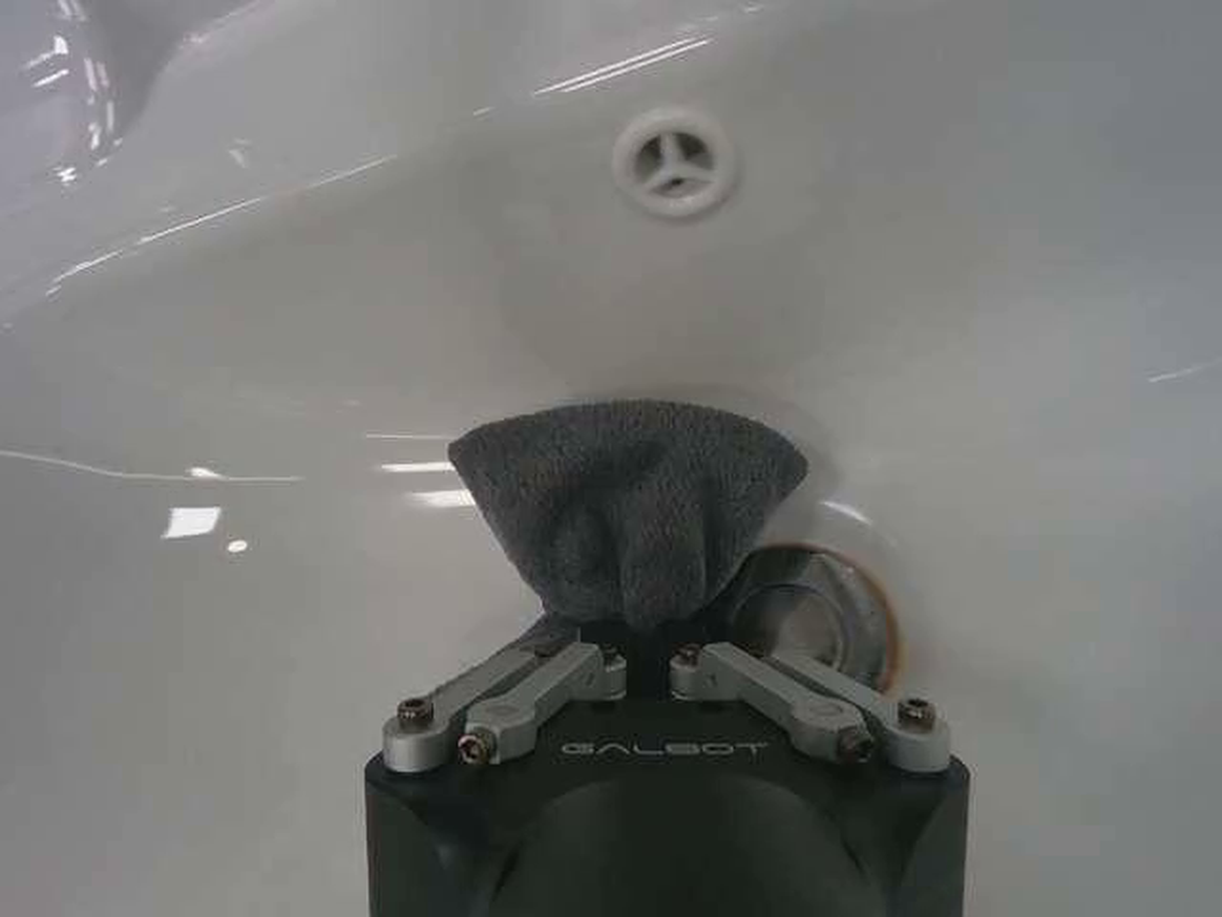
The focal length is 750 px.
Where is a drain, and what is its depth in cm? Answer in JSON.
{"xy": [673, 157], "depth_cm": 17.4}
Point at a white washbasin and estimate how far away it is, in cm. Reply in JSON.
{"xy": [340, 239], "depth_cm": 20.0}
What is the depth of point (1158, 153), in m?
0.16
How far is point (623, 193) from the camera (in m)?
0.18
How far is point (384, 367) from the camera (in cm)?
23.1
